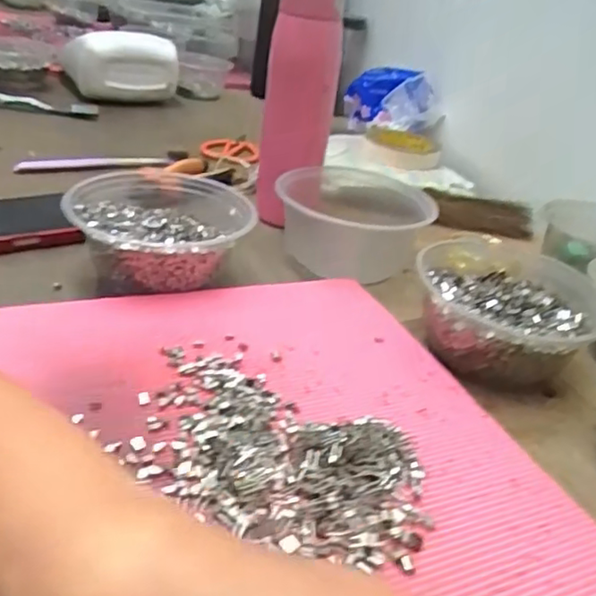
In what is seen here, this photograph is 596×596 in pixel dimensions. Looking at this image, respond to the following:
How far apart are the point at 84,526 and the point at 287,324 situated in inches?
11.74

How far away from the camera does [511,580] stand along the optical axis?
0.918 ft

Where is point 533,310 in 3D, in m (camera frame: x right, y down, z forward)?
(0.176, 0.010, 0.466)

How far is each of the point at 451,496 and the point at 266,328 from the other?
16.3 cm

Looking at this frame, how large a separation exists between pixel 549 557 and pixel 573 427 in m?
0.134

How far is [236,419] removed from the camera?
331 mm

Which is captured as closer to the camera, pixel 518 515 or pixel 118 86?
pixel 518 515

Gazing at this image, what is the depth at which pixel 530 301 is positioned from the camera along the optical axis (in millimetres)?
473

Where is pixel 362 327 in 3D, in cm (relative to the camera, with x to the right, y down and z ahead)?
(4.6, 2.1, 43.9)

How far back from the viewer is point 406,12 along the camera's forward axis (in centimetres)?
95.3

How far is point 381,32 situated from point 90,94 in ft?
1.520

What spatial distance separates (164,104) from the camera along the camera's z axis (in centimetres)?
93.6

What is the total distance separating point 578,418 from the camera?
1.366 ft

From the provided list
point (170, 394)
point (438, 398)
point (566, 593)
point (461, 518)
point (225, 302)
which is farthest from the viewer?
point (225, 302)

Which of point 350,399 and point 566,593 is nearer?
point 566,593

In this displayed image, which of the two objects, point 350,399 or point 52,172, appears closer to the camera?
point 350,399

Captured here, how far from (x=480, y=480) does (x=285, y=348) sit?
142 mm

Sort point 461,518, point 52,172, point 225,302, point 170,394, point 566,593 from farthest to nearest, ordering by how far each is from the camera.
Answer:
point 52,172, point 225,302, point 170,394, point 461,518, point 566,593

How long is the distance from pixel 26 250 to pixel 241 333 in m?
0.206

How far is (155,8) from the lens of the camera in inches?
50.84

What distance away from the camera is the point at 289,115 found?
59.4cm

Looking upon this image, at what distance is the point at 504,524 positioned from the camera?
306 millimetres

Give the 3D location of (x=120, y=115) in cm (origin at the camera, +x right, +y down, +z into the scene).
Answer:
(-24.7, -25.3, 86.8)
